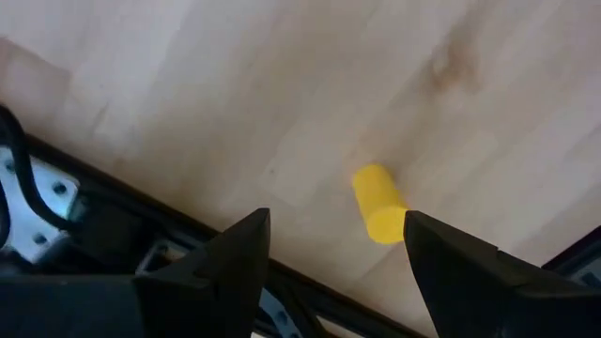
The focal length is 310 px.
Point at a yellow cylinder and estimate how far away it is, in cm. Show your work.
Position in the image: (382, 207)
Endpoints: (360, 211), (400, 197)
Size in pixels = √((400 - 360)² + (211 - 197)²) = 42 px
True size ≈ 2.8 cm
Distance = focal length × true size / size in pixels = 310 × 2.8 / 42 = 20.7 cm
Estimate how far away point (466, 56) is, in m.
0.21
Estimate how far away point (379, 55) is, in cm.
20.6
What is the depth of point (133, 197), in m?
0.24
